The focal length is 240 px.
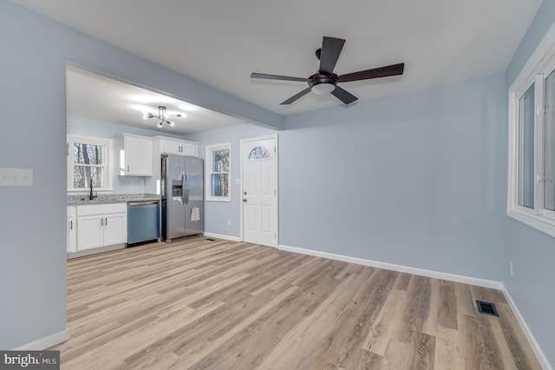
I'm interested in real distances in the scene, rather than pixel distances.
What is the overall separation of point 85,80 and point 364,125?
12.5ft

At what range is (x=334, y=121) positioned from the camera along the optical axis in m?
3.99

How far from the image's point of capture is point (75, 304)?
245 centimetres

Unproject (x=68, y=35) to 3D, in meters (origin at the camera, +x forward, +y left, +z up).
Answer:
(1.96, 1.71, 1.22)

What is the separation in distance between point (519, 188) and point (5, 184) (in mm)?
4518

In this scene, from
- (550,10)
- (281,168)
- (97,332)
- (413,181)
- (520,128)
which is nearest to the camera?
(550,10)

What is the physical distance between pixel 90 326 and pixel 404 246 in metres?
3.67

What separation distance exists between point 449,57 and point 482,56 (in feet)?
1.02

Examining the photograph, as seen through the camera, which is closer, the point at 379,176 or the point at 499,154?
the point at 499,154

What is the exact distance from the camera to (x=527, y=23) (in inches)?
75.5

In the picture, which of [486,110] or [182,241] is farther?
[182,241]

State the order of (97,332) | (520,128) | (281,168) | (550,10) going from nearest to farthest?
(550,10)
(97,332)
(520,128)
(281,168)

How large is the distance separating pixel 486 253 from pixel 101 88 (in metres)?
5.31

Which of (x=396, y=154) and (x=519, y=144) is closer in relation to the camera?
(x=519, y=144)

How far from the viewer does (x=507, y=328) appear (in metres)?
2.07

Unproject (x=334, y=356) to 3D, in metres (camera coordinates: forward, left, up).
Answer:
(1.74, -0.41, -1.24)

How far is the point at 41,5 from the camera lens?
1741 millimetres

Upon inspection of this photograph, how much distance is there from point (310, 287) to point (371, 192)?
1702 millimetres

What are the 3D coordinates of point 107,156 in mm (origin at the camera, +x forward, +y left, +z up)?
(5020, 3558, 588)

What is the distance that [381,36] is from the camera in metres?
2.13

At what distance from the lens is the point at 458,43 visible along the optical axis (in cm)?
224

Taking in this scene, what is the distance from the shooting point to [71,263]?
374cm

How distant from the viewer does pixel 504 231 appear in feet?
9.08
